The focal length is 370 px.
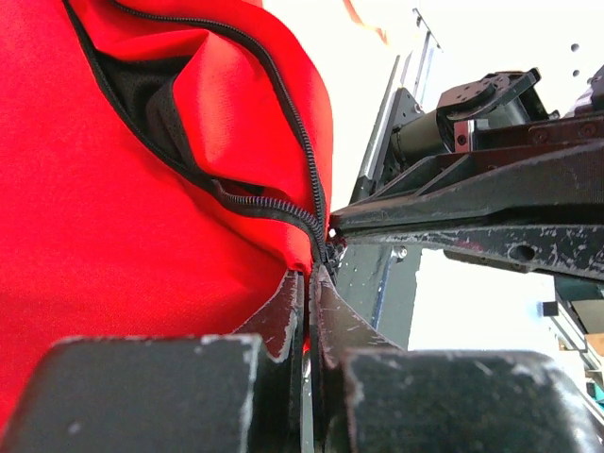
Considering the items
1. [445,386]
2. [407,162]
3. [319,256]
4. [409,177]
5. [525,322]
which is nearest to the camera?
[445,386]

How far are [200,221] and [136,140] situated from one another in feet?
0.197

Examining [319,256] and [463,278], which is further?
[463,278]

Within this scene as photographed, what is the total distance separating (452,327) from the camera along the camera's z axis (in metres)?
0.435

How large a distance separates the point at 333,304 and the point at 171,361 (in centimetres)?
7.4

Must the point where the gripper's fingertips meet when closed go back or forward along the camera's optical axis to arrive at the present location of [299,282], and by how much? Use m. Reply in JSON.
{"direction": "back", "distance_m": 0.025}

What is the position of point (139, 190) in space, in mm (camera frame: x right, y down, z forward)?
(-93, -20, 203)

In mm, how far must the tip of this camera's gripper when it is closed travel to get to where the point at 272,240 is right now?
20

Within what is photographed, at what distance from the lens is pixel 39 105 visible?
189 millimetres

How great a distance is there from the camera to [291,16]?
1.202 ft

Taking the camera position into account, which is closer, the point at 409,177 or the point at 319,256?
the point at 319,256

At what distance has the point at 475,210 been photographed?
0.482 ft

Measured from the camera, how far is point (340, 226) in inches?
6.48

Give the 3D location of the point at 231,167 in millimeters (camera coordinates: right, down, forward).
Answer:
(-34, -27, 165)

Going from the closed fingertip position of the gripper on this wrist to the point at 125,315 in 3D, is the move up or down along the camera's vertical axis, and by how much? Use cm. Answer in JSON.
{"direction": "down", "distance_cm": 2.5}

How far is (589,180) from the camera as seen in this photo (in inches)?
5.01

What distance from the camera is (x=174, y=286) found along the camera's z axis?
192 millimetres

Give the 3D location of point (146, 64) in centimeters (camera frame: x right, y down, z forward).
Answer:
(-8.7, -8.8, 19.8)

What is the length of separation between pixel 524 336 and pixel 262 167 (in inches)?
23.51

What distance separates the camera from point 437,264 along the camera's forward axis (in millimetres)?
446

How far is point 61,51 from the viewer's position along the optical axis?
19.4cm

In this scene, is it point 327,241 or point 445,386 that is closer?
point 445,386

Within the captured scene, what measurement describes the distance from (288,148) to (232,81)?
45mm

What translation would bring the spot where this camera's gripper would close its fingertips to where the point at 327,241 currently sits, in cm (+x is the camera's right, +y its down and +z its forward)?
(0.9, -1.3, 1.7)

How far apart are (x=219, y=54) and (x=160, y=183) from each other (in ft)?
0.257

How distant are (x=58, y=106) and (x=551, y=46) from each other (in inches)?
27.77

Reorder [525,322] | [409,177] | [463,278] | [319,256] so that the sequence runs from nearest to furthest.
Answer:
[319,256]
[409,177]
[463,278]
[525,322]
